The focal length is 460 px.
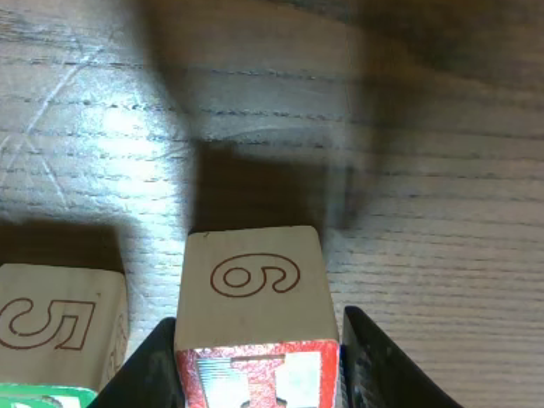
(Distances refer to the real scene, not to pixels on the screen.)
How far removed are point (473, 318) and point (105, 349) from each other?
97 mm

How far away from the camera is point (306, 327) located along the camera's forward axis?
8.6 cm

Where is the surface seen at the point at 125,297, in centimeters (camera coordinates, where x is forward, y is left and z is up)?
(11.2, 3.6, -2.3)

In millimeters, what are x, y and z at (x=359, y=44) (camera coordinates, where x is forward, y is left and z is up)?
(79, -15, 28)

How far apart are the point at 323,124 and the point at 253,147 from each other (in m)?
0.015

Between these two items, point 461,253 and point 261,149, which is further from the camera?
point 461,253

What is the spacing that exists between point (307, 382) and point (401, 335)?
5.2cm

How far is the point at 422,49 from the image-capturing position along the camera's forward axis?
80 mm

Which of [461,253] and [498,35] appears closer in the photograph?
[498,35]

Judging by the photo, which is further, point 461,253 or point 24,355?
point 461,253

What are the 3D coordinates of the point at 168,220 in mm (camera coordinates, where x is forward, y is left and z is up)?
(101, 23, -4)

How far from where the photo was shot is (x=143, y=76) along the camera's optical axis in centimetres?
8.0

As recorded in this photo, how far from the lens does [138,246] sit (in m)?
0.105

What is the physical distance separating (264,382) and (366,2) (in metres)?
0.071

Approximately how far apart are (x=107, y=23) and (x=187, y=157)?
0.096 ft

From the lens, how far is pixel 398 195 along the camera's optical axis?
10.1 centimetres

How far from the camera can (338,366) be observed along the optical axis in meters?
0.097

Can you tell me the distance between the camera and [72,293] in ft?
0.335

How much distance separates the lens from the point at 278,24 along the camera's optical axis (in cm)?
7.6

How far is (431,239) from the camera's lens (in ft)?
0.359
